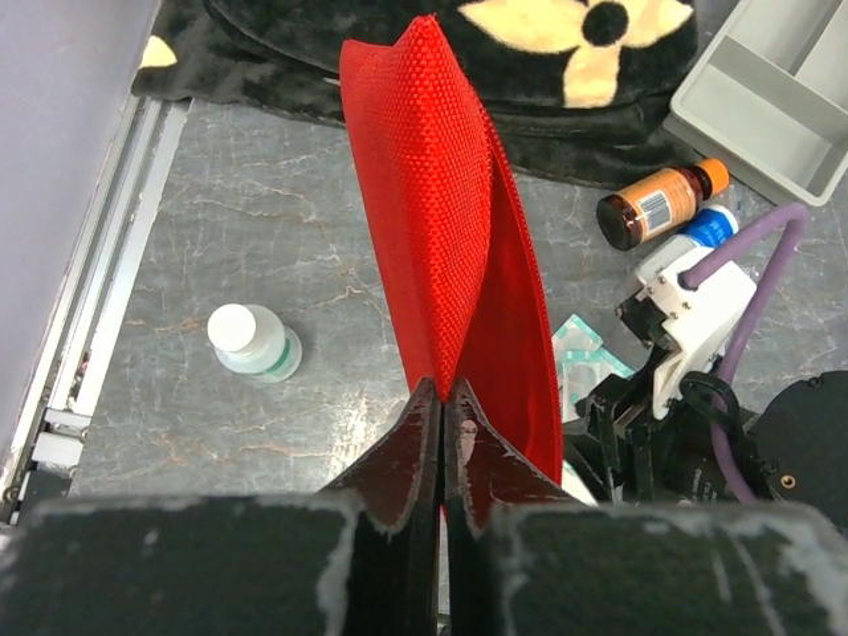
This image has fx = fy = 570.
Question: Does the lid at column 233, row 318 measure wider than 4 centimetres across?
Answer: No

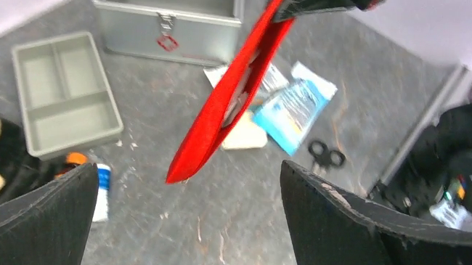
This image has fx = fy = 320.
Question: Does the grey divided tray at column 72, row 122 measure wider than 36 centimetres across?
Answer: No

